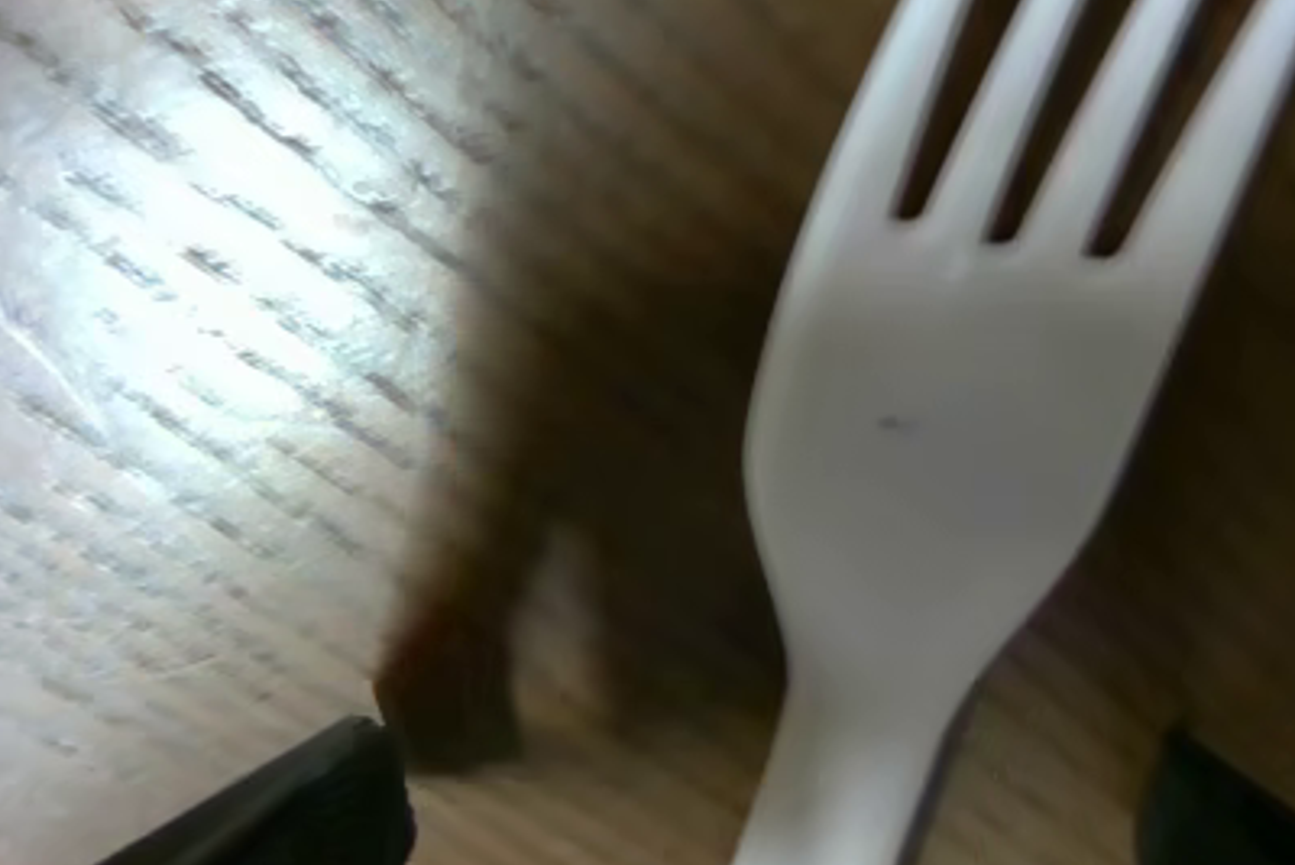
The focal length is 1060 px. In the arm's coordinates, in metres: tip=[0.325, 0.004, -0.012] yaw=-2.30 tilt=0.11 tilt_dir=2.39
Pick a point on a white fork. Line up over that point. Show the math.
White fork: at (966, 351)
Where the gripper would land: (755, 784)
Offset right in the image ≈ 0.015 m
Offset up in the image ≈ 0.045 m
Image right, in the arm's axes = (cos(yaw), sin(yaw)) = (cos(-2.30), sin(-2.30)) = (-0.666, -0.746)
Image up, in the arm's axes = (-sin(yaw), cos(yaw)) = (0.746, -0.666)
Move = offset right * image right + offset up * image up = 0.015 * (-0.666, -0.746) + 0.045 * (0.746, -0.666) = (0.024, -0.041) m
Goal = tip + move = (0.325, 0.004) + (0.024, -0.041) = (0.349, -0.037) m
Distance to move = sqrt(0.024^2 + (-0.041)^2) = 0.048 m
Lined up before moving (within 0.02 m)? 0.048 >= 0.02, so no
